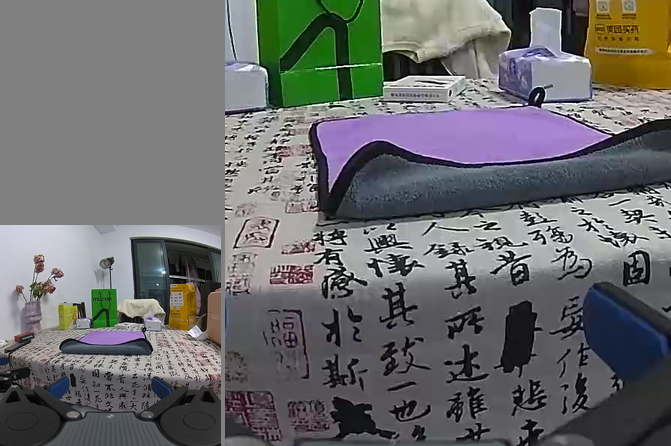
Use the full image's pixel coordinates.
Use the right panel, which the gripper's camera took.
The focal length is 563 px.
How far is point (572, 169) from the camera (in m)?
0.38
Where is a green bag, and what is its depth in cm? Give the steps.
Position in the image: (319, 14)
Edge pixels: (258, 15), (379, 11)
Span in pixels = √((379 − 258)² + (15 − 11)²) = 121 px
True span ≈ 18.2 cm
Distance = focal length × true span ÷ span in pixels = 563 × 18.2 ÷ 121 = 84.7 cm
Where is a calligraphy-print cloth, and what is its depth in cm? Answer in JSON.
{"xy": [409, 272], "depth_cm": 27.2}
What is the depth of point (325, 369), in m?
0.27
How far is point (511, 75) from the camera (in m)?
0.82
